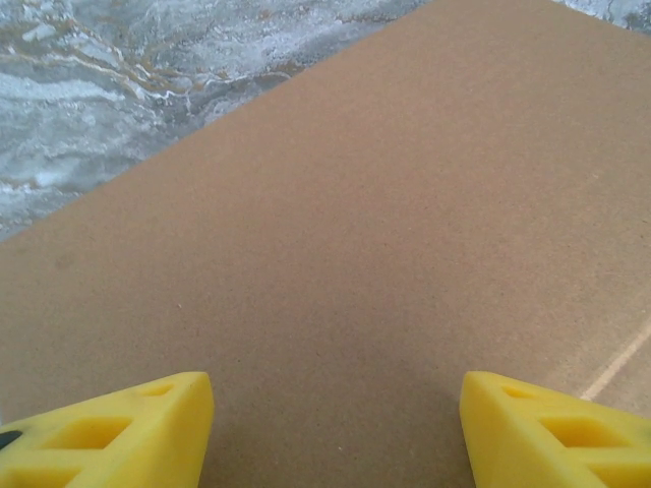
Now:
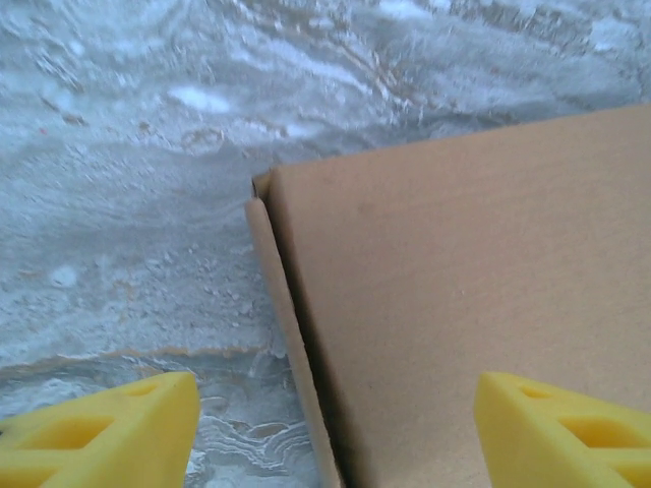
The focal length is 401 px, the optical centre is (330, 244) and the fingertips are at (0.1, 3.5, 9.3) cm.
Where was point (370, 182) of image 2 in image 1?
[72, 231]
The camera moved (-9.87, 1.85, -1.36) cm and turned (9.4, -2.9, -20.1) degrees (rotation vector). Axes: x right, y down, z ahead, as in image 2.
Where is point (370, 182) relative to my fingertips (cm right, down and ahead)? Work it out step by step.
Same point in image 1: (72, 231)
Lens distortion: small
Without the rotation = (72, 231) rotated by (-9.4, 2.9, 20.1) degrees = (110, 214)
Shift in x = 110 - 370 = -260 px
Pixels from centre = 110 - 330 = -220 px
Depth = (focal length × move right - pixels from centre × move ahead) / shift = (401 × (-9.87) - (-220) × (-1.36)) / (-260) = (-3957.87 - 299.2) / (-260) = -4257.07 / (-260) = 16.4 cm
Right of the camera = (x - centre x) × depth / focal length = (370 - 330) × 16.4 / 401 = 1.6 cm
Down from the camera = (y - centre y) × depth / focal length = (182 - 244) × 16.4 / 401 = -2.5 cm
From the fingertips = (right, down, depth) - fingertips = (1.6, -2.5, 16.4) - (0.1, 3.5, 9.3) = (1.5, -6.0, 7.1) cm
Between the fingers? no
